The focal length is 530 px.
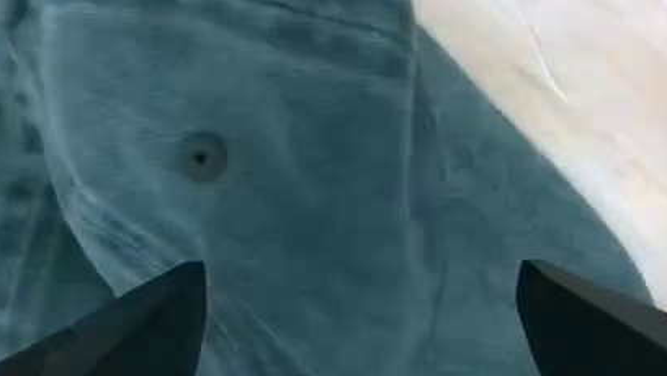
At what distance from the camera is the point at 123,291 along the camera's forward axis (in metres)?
0.12

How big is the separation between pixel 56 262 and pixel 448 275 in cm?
10.6

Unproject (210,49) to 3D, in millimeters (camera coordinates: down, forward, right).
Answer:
(-26, 100, -24)

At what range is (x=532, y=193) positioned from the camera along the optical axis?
15.1 cm

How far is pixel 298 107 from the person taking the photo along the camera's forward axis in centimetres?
10.3

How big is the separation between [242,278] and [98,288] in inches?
1.83

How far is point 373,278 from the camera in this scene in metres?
0.11

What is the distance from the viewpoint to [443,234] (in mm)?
150

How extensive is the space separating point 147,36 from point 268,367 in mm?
73

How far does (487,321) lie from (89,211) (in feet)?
0.37

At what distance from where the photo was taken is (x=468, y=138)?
0.15 m

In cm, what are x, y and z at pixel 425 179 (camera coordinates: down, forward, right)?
(-0.2, 14.6, 2.5)

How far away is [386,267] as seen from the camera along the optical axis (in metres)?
0.11

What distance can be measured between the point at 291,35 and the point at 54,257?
0.277ft

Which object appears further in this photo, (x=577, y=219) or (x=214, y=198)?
(x=577, y=219)

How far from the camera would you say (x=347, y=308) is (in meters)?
0.11

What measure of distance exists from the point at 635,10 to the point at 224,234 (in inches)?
4.50

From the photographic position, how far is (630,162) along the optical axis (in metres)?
0.15

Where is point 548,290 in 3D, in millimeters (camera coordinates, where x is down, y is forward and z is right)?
(18, 95, 38)

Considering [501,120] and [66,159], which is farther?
[501,120]
